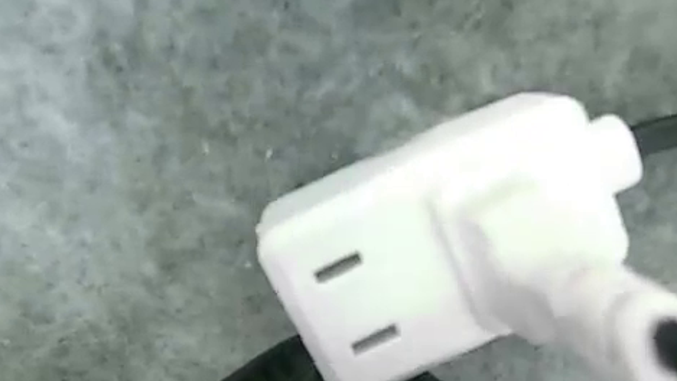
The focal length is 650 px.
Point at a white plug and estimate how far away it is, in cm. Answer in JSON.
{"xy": [477, 233], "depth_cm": 8.1}
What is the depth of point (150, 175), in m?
0.11
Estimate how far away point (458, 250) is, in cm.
8.6
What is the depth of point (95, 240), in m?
0.11
